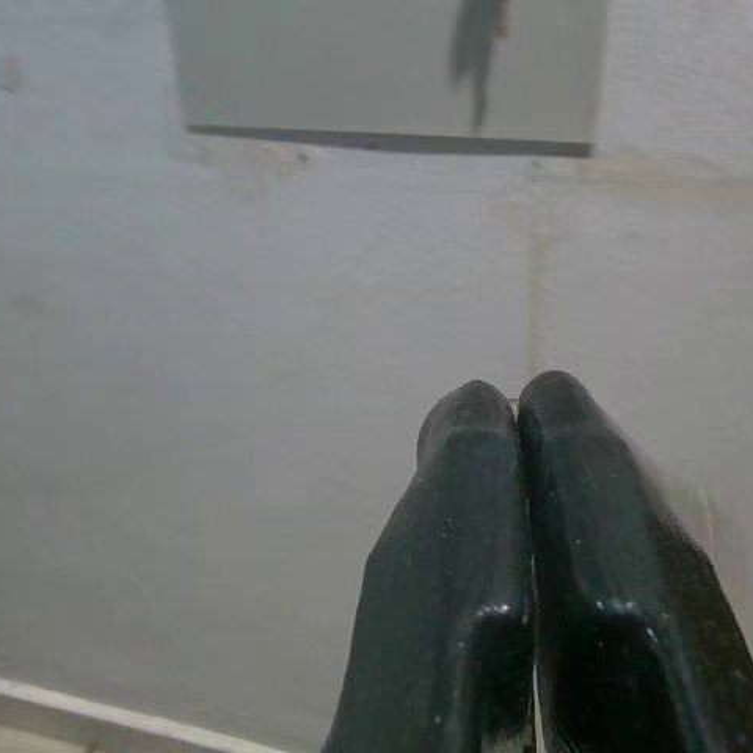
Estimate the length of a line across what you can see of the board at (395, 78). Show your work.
Physical span: about 29.0 cm
Opposite edges: (176, 78), (600, 78)
Apparent span = 600 - 176 = 424 px
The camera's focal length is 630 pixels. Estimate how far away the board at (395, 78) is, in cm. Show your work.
Distance from the camera = focal length * physical span / apparent span = 630 * 29.0 / 424 = 43.1 cm
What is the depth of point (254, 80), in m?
0.427
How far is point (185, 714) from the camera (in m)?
0.797
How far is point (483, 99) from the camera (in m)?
0.398
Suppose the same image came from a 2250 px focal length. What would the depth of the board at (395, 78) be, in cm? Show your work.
Distance from the camera = focal length * physical span / apparent span = 2250 * 29.0 / 424 = 153.9 cm
